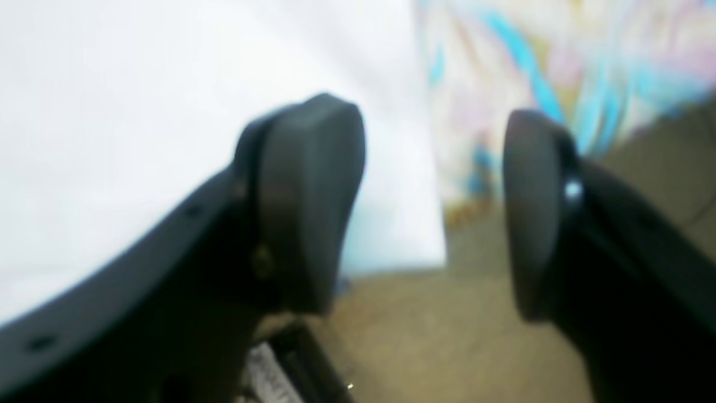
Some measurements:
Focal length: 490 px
1. Guess how far the point at (5,288) is from the lens. Use cm. No need to be exact. Leave out the unit.
14
2. Give me the range from the camera to the point at (140,199). Use cm. No need to be exact. Leave out the unit.
13
3. Find the depth of the point at (395,11). Use cm. No need to be exact. Leave out the unit.
13
